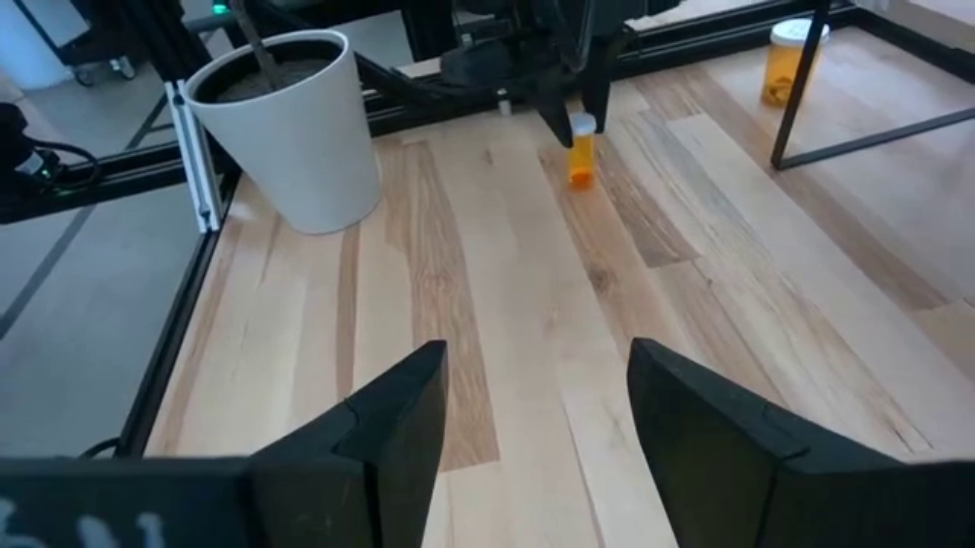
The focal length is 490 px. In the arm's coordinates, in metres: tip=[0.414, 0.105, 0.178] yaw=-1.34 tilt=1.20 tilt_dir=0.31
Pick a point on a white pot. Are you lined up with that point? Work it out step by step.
White pot: pixel (290, 130)
Spot straight below the gripper: below the image
Error right in the image ≈ -0.178 m
Error up in the image ≈ 0.282 m
Image right, in the arm's axes = (cos(yaw), sin(yaw)) = (cos(-1.34), sin(-1.34)) = (0.229, -0.973)
Image up, in the arm's axes = (-sin(yaw), cos(yaw)) = (0.973, 0.229)
Move = error right × image right + error up × image up = -0.178 × (0.229, -0.973) + 0.282 × (0.973, 0.229) = (0.234, 0.238) m
New position = tip + move = (0.414, 0.105) + (0.234, 0.238) = (0.648, 0.343) m
Distance to move = √(0.234² + 0.238²) = 0.334 m
Lined up (within 0.02 m)? 0.334 ≥ 0.02, so no
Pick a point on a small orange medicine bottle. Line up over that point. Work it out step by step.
Small orange medicine bottle: pixel (581, 162)
Spot straight below the gripper: below the image
Error right in the image ≈ 0.042 m
Error up in the image ≈ 0.314 m
Image right, in the arm's axes = (cos(yaw), sin(yaw)) = (cos(-1.34), sin(-1.34)) = (0.229, -0.973)
Image up, in the arm's axes = (-sin(yaw), cos(yaw)) = (0.973, 0.229)
Move = error right × image right + error up × image up = 0.042 × (0.229, -0.973) + 0.314 × (0.973, 0.229) = (0.315, 0.031) m
New position = tip + move = (0.414, 0.105) + (0.315, 0.031) = (0.729, 0.136) m
Distance to move = √(0.315² + 0.031²) = 0.317 m
Lined up before the move (within 0.02 m)? 0.317 ≥ 0.02, so no
